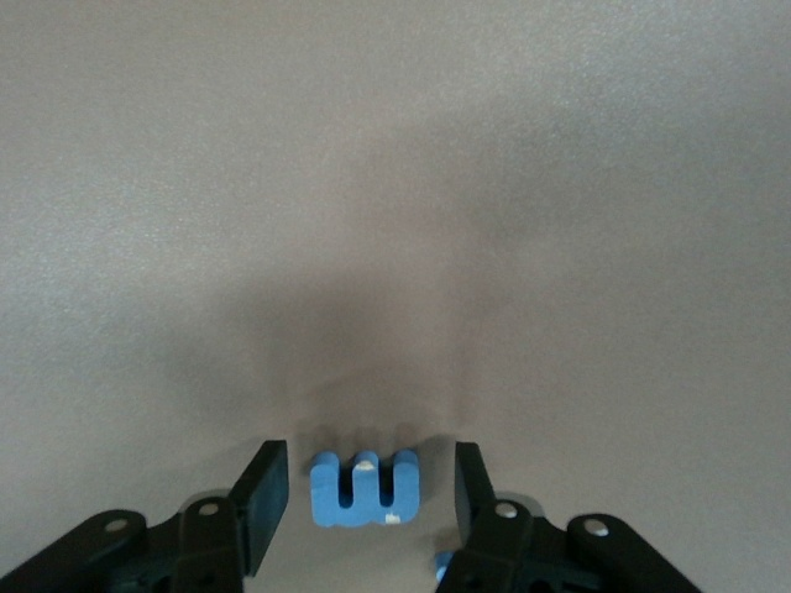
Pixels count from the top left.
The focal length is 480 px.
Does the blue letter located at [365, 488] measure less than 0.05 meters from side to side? yes
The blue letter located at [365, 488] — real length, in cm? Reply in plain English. The physical length of the blue letter located at [365, 488] comes to roughly 3.6 centimeters.
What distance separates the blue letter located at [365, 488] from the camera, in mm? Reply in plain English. From the viewpoint of this photo, the blue letter located at [365, 488] is 160 millimeters away.
